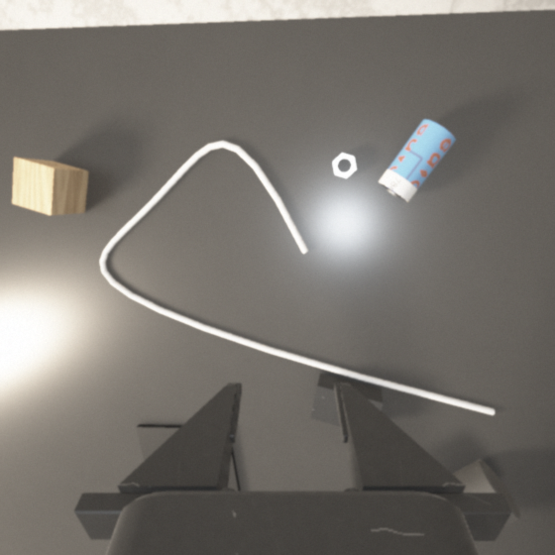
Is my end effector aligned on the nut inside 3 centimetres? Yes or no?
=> No.
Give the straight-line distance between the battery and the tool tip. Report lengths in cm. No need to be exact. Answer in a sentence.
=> The gap is 18 centimetres.
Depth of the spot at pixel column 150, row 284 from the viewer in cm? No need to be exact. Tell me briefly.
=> Estimated at 34 centimetres.
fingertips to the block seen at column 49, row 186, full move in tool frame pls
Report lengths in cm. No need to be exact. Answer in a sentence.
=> It needs 20 centimetres to the left, 3 centimetres up and 18 centimetres forward.
